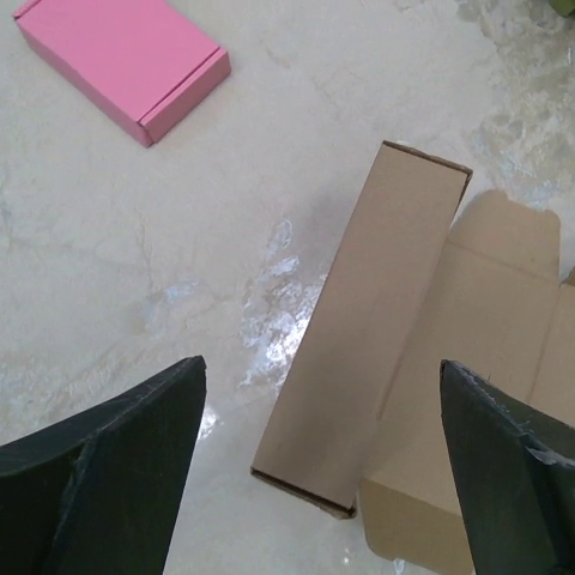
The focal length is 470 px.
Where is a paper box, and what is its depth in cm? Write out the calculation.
Position in the image: (316, 443)
Opposite edges: (300, 495), (419, 152)
Span in the image = sqrt((419 - 300)^2 + (495 - 152)^2) = 363 px
True span ≈ 18.0 cm
Depth = focal length * true span / span in the image = 470 * 18.0 / 363 = 23.3 cm
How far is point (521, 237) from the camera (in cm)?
33.9
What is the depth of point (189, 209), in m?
0.326
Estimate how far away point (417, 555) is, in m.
0.272
